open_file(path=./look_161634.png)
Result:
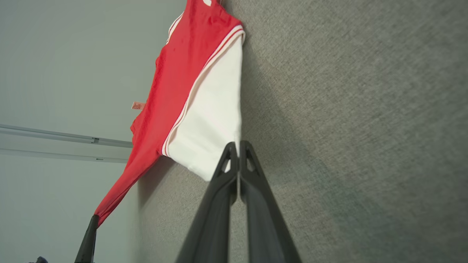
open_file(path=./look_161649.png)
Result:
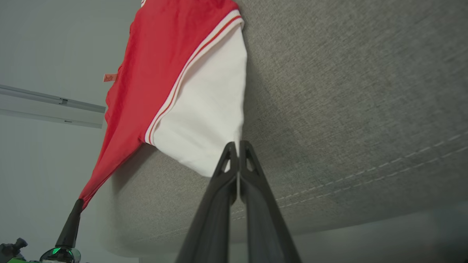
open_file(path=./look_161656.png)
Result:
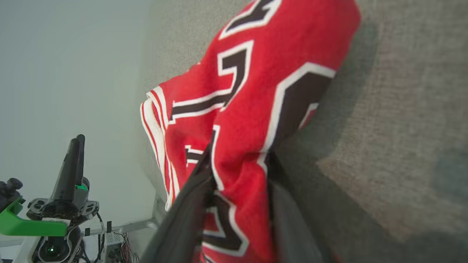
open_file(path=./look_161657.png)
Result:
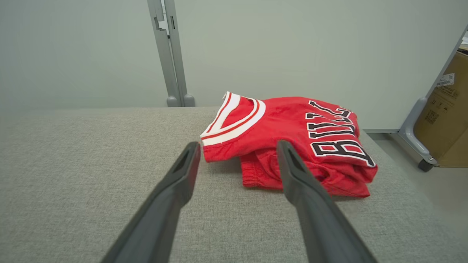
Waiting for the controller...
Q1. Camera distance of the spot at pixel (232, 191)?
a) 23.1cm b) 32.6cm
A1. a

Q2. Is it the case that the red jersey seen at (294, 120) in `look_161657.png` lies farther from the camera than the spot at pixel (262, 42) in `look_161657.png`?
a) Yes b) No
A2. b

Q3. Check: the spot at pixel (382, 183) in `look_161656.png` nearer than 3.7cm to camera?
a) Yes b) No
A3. b

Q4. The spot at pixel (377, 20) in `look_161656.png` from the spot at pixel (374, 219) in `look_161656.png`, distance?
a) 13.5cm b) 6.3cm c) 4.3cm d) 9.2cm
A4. d

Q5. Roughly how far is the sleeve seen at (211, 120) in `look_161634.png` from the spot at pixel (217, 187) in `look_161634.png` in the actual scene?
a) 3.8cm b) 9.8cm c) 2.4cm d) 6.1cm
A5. b

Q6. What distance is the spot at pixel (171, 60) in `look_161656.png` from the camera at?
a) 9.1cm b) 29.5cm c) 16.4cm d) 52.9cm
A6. b

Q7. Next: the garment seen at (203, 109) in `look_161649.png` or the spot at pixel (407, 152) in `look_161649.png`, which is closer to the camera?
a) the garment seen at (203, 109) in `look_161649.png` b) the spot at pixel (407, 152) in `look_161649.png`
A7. b

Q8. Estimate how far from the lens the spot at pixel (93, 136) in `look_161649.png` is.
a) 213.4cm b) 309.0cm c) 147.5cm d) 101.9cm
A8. d

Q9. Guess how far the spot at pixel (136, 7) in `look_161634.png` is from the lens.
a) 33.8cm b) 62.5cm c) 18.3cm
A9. b

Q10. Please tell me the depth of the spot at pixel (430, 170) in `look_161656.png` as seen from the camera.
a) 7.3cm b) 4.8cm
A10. a

